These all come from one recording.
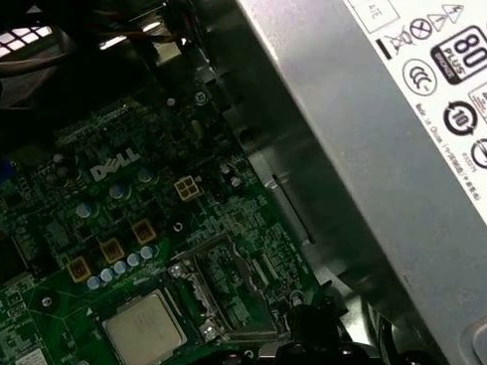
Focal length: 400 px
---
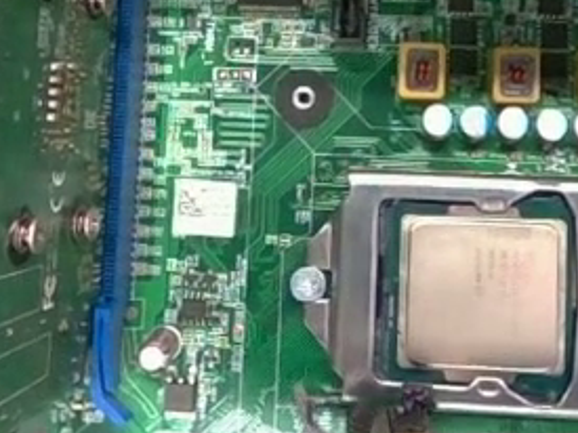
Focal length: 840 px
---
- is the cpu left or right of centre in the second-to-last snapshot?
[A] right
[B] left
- [B] left
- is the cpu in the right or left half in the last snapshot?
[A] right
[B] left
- [A] right
